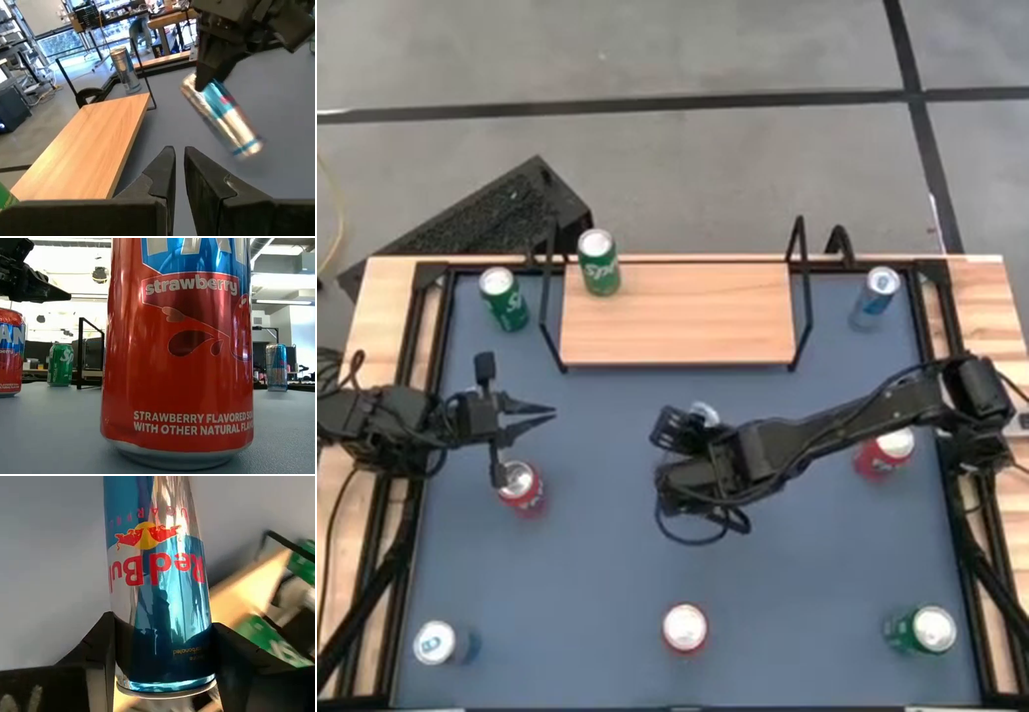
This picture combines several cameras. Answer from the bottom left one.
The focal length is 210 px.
Out of the spot at (297,515) and the blue-and-silver Red Bull can at (155,580), closest to the camera is the blue-and-silver Red Bull can at (155,580).
The distance from the camera to the spot at (18,551) is 15.3 cm.
Subtracting the depth of the spot at (179,688) from that of the spot at (14,565) gives 7.6 cm.
The distance between the camera and the spot at (156,517) comes out to 9.1 cm.
In this image, the depth of the spot at (138,583) is roughly 8.8 cm.
The estimated depth of the spot at (191,643) from the camera is 8.6 cm.
The blue-and-silver Red Bull can at (155,580) and the spot at (14,565) are 13.0 cm apart.
